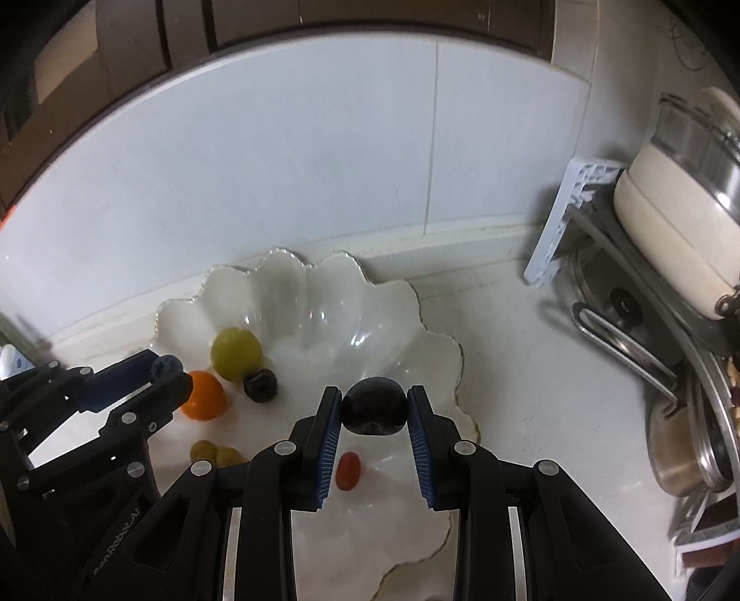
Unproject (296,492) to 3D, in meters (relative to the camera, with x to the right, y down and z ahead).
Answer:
(-0.021, 0.047, 0.064)

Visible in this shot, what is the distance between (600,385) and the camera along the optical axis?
229 millimetres

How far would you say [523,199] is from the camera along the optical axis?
277 mm

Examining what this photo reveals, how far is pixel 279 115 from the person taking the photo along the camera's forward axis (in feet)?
0.529

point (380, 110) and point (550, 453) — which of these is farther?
point (550, 453)

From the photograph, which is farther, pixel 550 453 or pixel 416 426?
pixel 550 453

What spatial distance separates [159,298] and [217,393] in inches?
5.60

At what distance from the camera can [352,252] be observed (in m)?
0.277

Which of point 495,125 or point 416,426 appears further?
point 495,125

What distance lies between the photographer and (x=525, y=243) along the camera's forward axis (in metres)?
0.317

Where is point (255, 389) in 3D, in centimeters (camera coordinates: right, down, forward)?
(-9.8, 5.8, 21.5)

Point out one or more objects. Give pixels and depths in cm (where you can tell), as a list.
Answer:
- glass lid (597, 279)
- dark round fruit (375, 406): 11.2 cm
- orange fruit (204, 395): 20.1 cm
- dark berry (260, 385): 21.6 cm
- red oval fruit (348, 471): 18.4 cm
- green grape (235, 353): 21.8 cm

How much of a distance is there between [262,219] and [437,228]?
17.7 centimetres

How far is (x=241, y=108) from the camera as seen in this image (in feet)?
0.482

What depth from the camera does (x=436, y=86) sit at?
0.165 metres

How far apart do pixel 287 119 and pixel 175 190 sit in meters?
0.110

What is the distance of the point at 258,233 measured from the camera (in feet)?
0.790

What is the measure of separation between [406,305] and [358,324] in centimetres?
4.7
